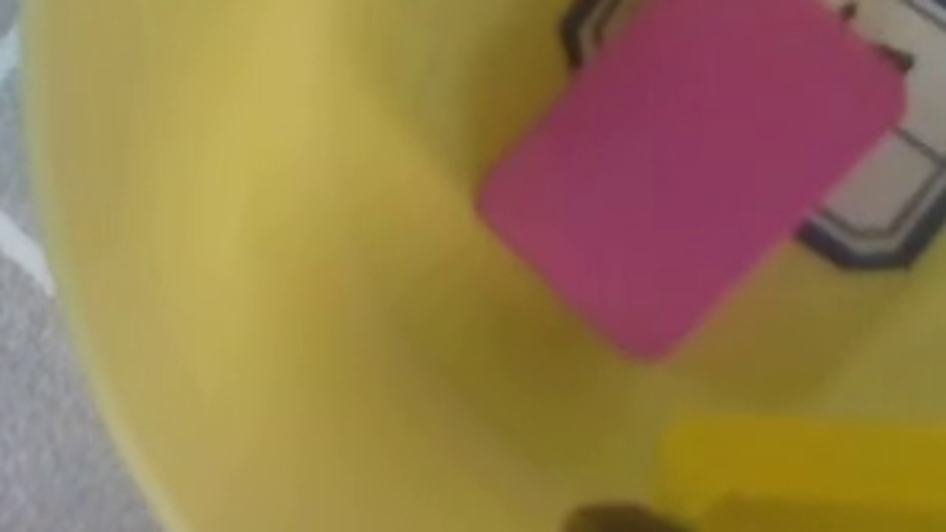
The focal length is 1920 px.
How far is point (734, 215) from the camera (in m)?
0.17
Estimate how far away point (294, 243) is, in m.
0.17
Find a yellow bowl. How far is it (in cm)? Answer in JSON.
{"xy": [246, 74], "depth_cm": 17.1}
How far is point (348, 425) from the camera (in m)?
0.17
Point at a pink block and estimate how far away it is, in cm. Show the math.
Position in the image: (692, 148)
Endpoints: (554, 288), (827, 3)
Size in pixels = sqrt((827 - 554)**2 + (288 - 3)**2) = 395 px
Physical size ~ 3.3 cm
Distance = focal length * physical size / size in pixels = 1920 * 3.3 / 395 = 16.0 cm
